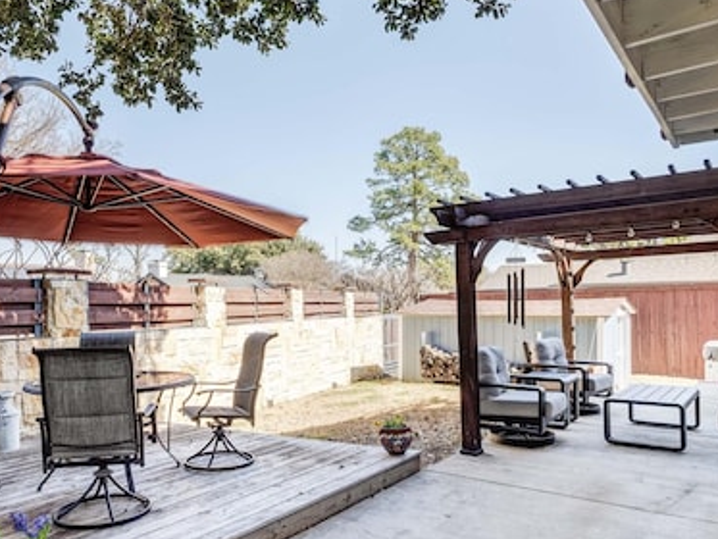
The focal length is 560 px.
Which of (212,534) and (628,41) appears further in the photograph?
(212,534)

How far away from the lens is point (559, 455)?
5.60m

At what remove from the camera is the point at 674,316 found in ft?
48.8

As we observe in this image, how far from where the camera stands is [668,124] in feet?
11.7

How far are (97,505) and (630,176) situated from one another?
4.83 metres

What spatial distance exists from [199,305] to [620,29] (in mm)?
6920

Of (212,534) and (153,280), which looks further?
(153,280)

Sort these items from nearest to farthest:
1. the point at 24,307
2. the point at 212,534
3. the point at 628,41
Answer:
the point at 628,41, the point at 212,534, the point at 24,307

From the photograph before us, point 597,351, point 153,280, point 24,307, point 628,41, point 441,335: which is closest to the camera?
point 628,41

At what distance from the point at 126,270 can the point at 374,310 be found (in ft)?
21.9

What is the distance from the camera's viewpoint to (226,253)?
78.0 feet

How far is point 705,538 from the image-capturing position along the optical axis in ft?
11.7

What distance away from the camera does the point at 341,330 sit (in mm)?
11972

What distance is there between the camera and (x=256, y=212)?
4064 mm

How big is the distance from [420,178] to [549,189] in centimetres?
1622

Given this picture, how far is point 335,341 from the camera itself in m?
11.7

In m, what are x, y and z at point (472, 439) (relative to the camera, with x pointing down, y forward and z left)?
(1.75, 5.68, -1.14)

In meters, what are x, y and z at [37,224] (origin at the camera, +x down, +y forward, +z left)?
(-0.38, 4.70, 2.76)

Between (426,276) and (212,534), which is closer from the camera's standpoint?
(212,534)

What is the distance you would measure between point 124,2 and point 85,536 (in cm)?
401

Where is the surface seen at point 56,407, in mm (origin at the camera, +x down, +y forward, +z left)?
(838, 3252, 1834)

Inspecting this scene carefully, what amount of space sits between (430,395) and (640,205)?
6.32 meters

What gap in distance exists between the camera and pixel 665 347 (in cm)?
1487
